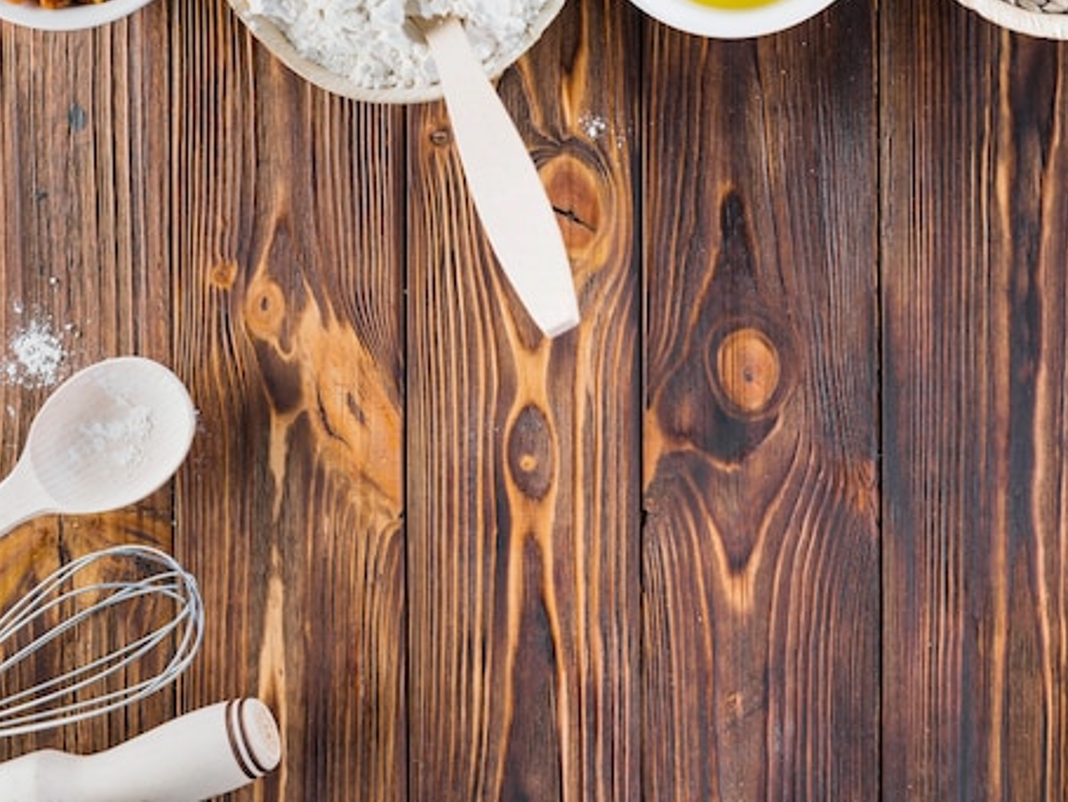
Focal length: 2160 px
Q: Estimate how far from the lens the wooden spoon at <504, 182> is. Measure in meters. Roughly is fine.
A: about 0.71 meters
